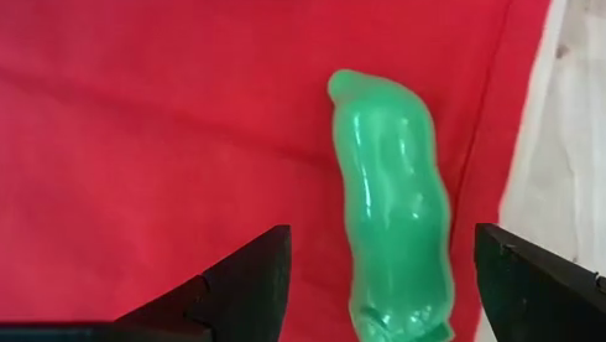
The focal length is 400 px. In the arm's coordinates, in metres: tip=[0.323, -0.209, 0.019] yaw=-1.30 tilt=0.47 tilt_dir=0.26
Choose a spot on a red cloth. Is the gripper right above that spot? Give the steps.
Red cloth: at (137, 58)
Spot straight below the gripper: (372, 243)
Offset right in the image ≈ -0.075 m
Offset up in the image ≈ 0.059 m
Image right, in the arm's axes = (cos(yaw), sin(yaw)) = (cos(-1.30), sin(-1.30)) = (0.267, -0.964)
Image up, in the arm's axes = (-sin(yaw), cos(yaw)) = (0.964, 0.267)
Move = offset right × image right + offset up × image up = -0.075 × (0.267, -0.964) + 0.059 × (0.964, 0.267) = (0.037, 0.088) m
Target = tip + move = (0.323, -0.209) + (0.037, 0.088) = (0.360, -0.121) m
Length of the move = √(0.037² + 0.088²) = 0.095 m
Lined up (within 0.02 m)? 0.095 ≥ 0.02, so no
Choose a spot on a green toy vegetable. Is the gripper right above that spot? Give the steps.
Green toy vegetable: at (385, 136)
Spot straight below the gripper: (372, 243)
Offset right in the image ≈ 0.004 m
Offset up in the image ≈ 0.028 m
Image right, in the arm's axes = (cos(yaw), sin(yaw)) = (cos(-1.30), sin(-1.30)) = (0.267, -0.964)
Image up, in the arm's axes = (-sin(yaw), cos(yaw)) = (0.964, 0.267)
Move = offset right × image right + offset up × image up = 0.004 × (0.267, -0.964) + 0.028 × (0.964, 0.267) = (0.028, 0.004) m
Target = tip + move = (0.323, -0.209) + (0.028, 0.004) = (0.351, -0.205) m
Length of the move = √(0.028² + 0.004²) = 0.028 m
Lined up (within 0.02 m)? 0.028 ≥ 0.02, so no
